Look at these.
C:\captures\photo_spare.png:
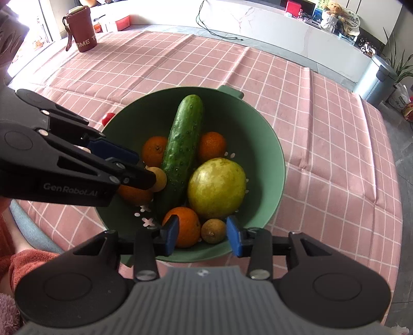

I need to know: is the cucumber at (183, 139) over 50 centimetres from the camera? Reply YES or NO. NO
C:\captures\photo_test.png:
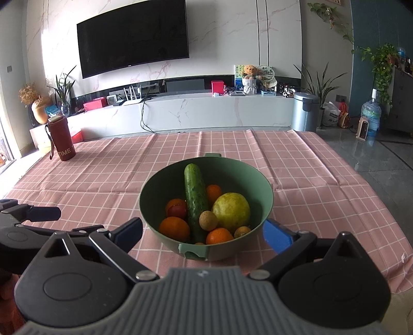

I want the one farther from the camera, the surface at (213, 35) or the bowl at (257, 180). the surface at (213, 35)
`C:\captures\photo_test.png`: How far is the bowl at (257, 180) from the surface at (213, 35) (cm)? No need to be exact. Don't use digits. one hundred eighty-two centimetres
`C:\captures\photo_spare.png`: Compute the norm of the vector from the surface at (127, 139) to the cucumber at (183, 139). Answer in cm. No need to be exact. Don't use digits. seven centimetres
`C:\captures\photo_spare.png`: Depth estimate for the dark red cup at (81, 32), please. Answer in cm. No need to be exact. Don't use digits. thirty-eight centimetres
